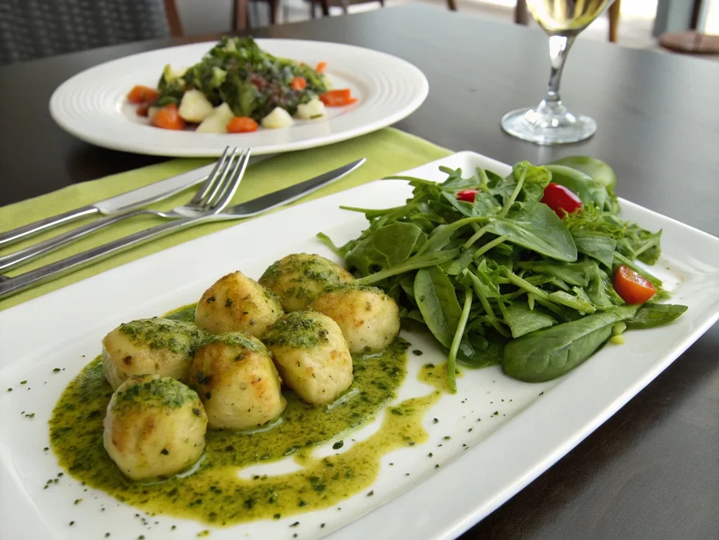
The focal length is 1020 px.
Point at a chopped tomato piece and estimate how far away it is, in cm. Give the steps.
Location: (632, 286)
Opposite edges: (614, 273), (651, 297)
Size in pixels = √((651 − 614)² + (297 − 273)²) = 44 px
Physical size ≈ 2.1 cm
Distance from the camera = focal length × physical size ÷ size in pixels = 1020 × 2.1 ÷ 44 = 48.7 cm
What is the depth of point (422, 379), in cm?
46.3
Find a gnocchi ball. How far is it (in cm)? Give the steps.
Location: (149, 349)
Opposite edges: (102, 359), (206, 336)
Size in pixels = √((206 − 102)² + (359 − 336)²) = 107 px
Physical size ≈ 4.6 cm
Distance from the camera = focal length × physical size ÷ size in pixels = 1020 × 4.6 ÷ 107 = 43.9 cm
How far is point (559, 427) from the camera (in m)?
0.418
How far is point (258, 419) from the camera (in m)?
0.433
